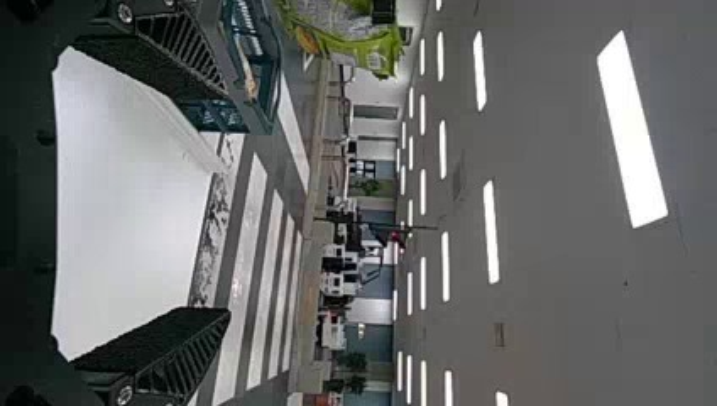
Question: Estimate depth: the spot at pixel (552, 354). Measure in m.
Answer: 2.99

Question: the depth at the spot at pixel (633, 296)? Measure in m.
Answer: 2.13

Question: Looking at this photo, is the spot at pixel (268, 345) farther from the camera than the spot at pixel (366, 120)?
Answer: No

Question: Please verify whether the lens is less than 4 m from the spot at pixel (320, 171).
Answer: No

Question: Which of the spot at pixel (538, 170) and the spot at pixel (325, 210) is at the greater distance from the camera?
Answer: spot at pixel (325, 210)

